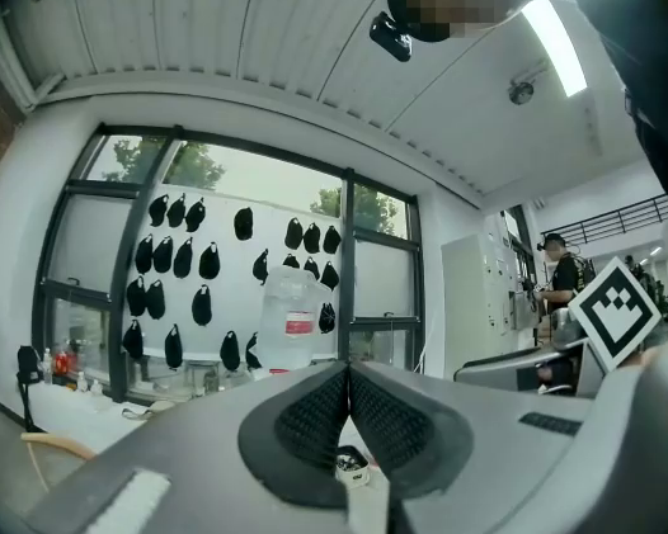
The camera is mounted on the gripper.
farther of point (429, 315) and point (245, 392): Point (429, 315).
point (380, 197) depth beyond point (278, 102): 3 feet.
point (381, 325) range from camera: 5 feet.
camera depth of point (368, 168): 6 feet.
range point (374, 110) to point (245, 392): 7 feet.
depth to point (374, 110): 5 feet.
Distance (point (429, 315), point (381, 325)): 2 feet.
